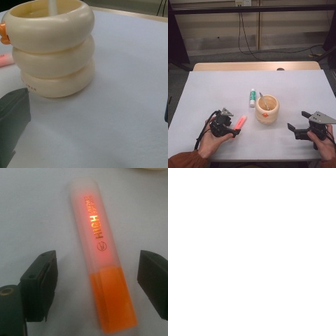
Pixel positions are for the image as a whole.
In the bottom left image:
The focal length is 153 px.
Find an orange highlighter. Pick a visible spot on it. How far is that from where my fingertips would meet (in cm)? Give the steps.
Where the fingertips would meet: pixel (96, 262), depth ≈ 11.4 cm
Orange highlighter: pixel (103, 262), depth ≈ 10.8 cm
Forward = object depth - fingertip depth = 10.8 - 11.4 = -0.6 cm
Right of the fingertips ≈ 0.4 cm
Down from the fingertips ≈ 0.0 cm
Straight-line distance = √(forward² + right² + down²) = √((-0.6)² + 0.4² + 0.0²) = 0.7 cm
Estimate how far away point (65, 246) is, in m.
0.121
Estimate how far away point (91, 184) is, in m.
0.137
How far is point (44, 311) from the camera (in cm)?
6.8
